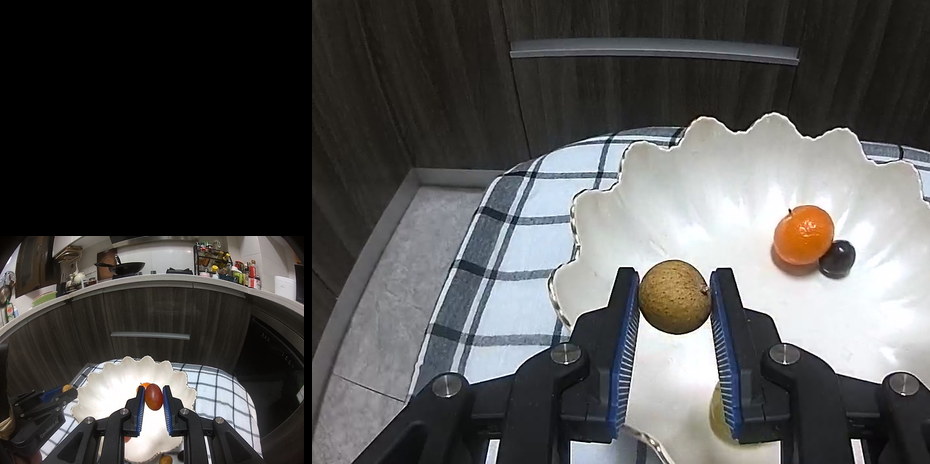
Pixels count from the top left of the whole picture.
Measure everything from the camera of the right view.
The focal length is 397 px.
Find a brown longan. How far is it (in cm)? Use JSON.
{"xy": [674, 297], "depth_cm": 10.4}
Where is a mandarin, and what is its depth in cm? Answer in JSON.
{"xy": [802, 239], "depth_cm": 26.0}
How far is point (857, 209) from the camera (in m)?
0.30
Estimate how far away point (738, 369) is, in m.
0.07
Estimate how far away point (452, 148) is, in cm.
89.9
